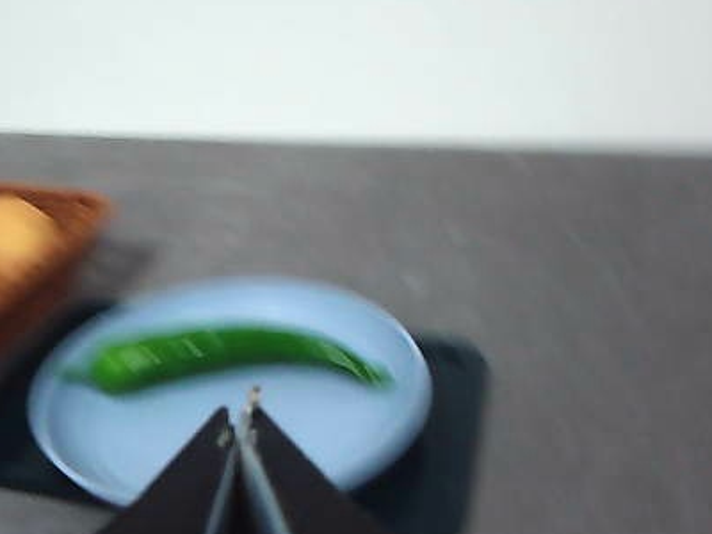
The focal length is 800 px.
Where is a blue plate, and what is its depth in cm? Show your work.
Position in the image: (111, 440)
Opposite edges: (29, 402), (427, 374)
Apparent size = √((427 − 29)² + (402 − 374)²) = 399 px
Real size ≈ 20.1 cm
Depth = focal length × real size / apparent size = 800 × 20.1 / 399 = 40.3 cm
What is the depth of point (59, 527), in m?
0.37
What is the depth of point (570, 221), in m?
0.58
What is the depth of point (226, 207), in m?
0.67
